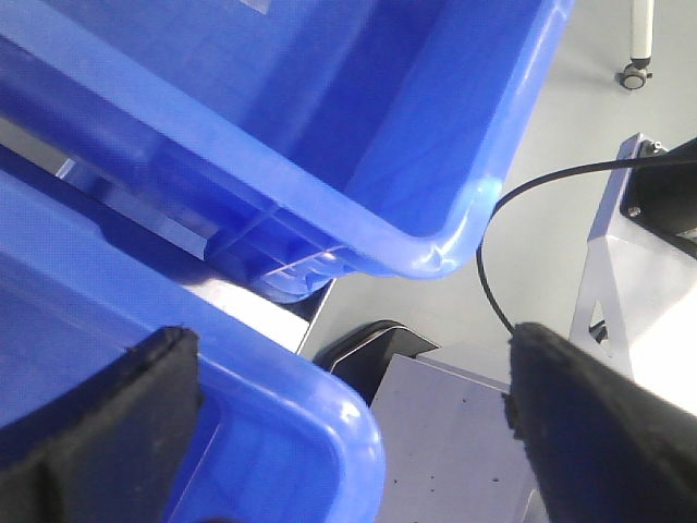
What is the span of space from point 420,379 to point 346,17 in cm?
69.5

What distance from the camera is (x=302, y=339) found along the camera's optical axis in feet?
1.04

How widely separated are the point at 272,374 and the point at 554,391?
93 mm

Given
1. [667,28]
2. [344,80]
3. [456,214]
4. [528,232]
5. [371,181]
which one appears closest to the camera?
[456,214]

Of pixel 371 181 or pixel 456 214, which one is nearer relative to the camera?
pixel 456 214

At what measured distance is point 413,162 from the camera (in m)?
0.28

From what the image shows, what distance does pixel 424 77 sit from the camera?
0.37 metres

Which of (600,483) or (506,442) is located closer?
(600,483)

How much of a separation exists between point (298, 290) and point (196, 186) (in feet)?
0.39

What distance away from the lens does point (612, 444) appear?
0.251 feet

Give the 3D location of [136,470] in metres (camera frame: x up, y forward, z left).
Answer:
(-0.037, 0.086, 0.034)

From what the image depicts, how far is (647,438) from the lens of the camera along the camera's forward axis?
0.07m

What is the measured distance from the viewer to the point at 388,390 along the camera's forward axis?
1.02 m

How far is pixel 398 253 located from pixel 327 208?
0.096 feet

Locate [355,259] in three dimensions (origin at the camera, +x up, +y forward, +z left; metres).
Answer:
(-0.008, 0.197, -0.002)

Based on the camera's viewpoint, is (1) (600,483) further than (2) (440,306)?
No

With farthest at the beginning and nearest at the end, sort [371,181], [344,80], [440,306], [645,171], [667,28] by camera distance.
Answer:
1. [667,28]
2. [440,306]
3. [645,171]
4. [344,80]
5. [371,181]

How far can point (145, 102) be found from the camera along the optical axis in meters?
0.17

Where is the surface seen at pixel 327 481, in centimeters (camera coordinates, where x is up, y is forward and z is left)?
(-8.1, 17.8, 0.7)

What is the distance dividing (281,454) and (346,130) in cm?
23.9

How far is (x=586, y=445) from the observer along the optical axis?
0.274 ft

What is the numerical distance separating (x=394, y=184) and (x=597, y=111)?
153.6cm

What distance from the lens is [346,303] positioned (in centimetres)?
122.9
